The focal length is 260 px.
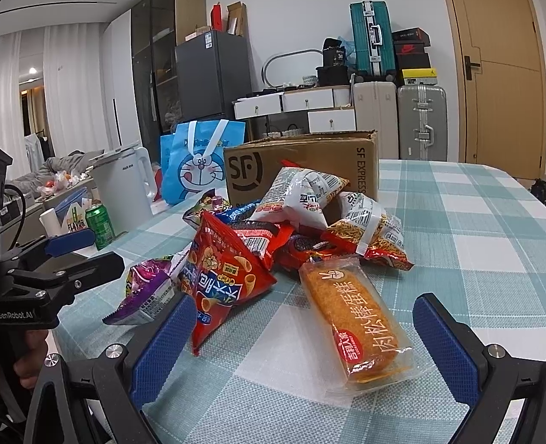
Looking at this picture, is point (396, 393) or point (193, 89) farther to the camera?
point (193, 89)

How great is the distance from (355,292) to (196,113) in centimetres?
253.7

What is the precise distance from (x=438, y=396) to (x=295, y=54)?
2632 millimetres

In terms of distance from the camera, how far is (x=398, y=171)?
1.766 feet

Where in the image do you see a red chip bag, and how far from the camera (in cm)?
[224,273], 18.9 cm

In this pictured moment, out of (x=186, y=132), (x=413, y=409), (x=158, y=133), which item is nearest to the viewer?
(x=413, y=409)

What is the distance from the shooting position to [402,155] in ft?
5.878

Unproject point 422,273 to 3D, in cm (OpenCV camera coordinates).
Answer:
(13.9, 4.9, 21.4)

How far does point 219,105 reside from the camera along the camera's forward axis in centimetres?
218.8

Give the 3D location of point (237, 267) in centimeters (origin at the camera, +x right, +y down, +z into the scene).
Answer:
(-2.7, 3.5, 19.8)

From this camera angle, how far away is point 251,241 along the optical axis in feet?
0.766

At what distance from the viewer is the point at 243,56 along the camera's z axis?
226.7 cm

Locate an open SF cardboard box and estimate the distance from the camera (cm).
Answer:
[304,161], 31.2 cm

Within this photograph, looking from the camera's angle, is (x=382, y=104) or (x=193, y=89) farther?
(x=193, y=89)

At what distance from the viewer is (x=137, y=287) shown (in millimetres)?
188

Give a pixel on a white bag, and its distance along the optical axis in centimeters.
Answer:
[306,196], 25.0 centimeters

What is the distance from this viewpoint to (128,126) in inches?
107.27

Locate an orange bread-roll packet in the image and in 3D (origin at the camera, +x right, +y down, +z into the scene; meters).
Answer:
[353,324], at (0.044, 0.059, 0.136)

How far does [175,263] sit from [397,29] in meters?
2.582

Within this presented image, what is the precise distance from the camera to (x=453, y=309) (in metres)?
0.164

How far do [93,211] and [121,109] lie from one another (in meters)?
2.903
